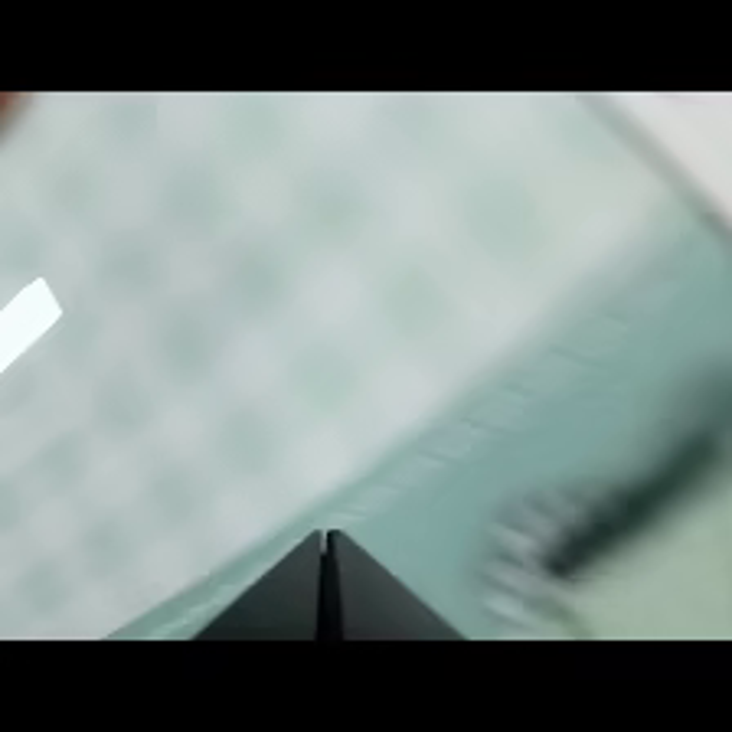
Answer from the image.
[request] Which lies at the greater depth: the spot at pixel (x=501, y=400) or the spot at pixel (x=135, y=521)?
[reply] the spot at pixel (x=135, y=521)
[request] Are the camera and the spot at pixel (x=495, y=158) separated by more than 60 centimetres? Yes or no?
[reply] no
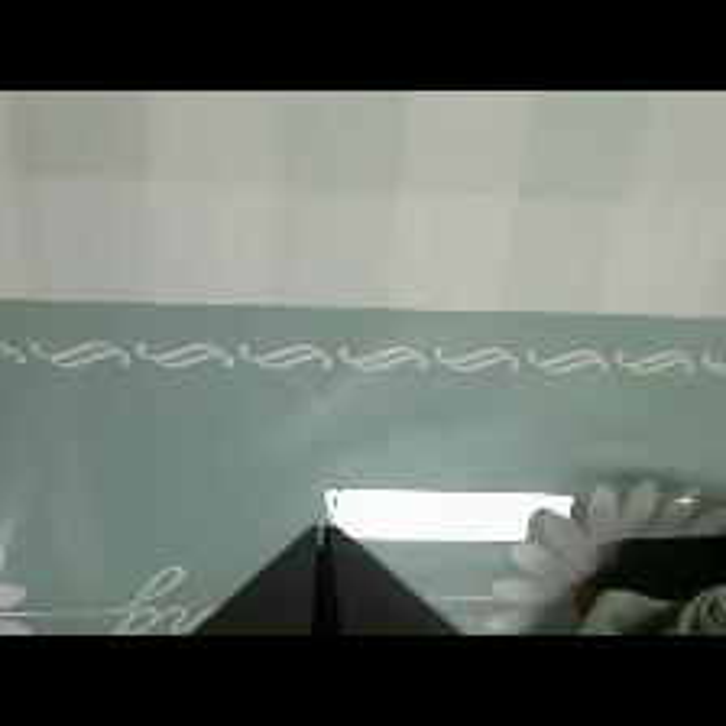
[request] Which lies at the greater depth: the spot at pixel (x=79, y=176) or the spot at pixel (x=238, y=572)?
[reply] the spot at pixel (x=238, y=572)
[request] Are the camera and the spot at pixel (x=92, y=575) separated by more than 60 centimetres? Yes or no?
[reply] no
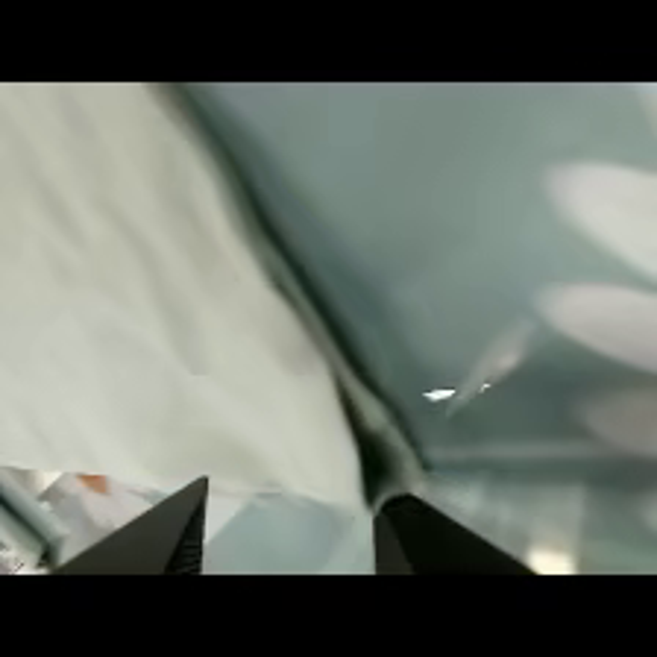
[request] Which lies at the greater depth: the spot at pixel (x=347, y=303) or the spot at pixel (x=473, y=121)?
[reply] the spot at pixel (x=347, y=303)
[request] Are the camera and the spot at pixel (x=485, y=382) separated by more than 9 centimetres? Yes or no?
[reply] yes
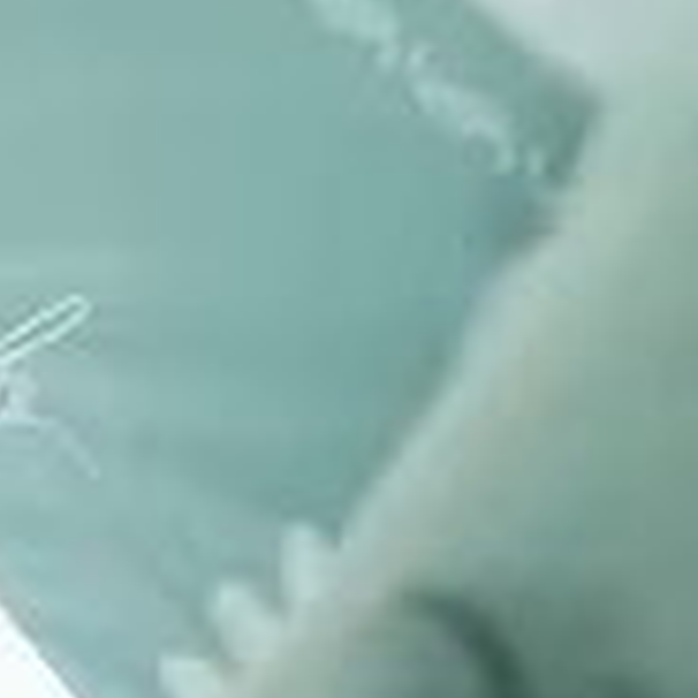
[request] Are the camera and the spot at pixel (x=330, y=163) separated by more than 68 centimetres? Yes or no?
[reply] no
